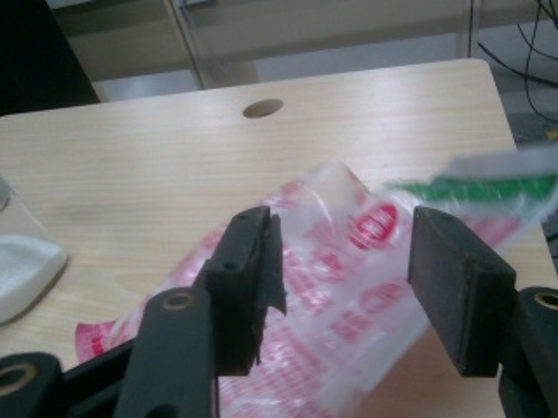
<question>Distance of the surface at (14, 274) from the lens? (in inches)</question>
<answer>Roughly 10.4 inches from the viewpoint.</answer>
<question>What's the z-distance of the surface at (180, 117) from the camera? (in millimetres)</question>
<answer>Close to 495 millimetres.</answer>
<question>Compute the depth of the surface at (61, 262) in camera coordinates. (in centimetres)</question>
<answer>Close to 29.7 centimetres.</answer>
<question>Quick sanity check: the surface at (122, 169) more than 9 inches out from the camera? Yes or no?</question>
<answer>Yes</answer>
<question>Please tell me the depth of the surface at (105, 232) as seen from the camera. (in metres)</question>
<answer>Somewhere near 0.329 metres.</answer>
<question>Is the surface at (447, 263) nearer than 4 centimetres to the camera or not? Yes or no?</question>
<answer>No</answer>
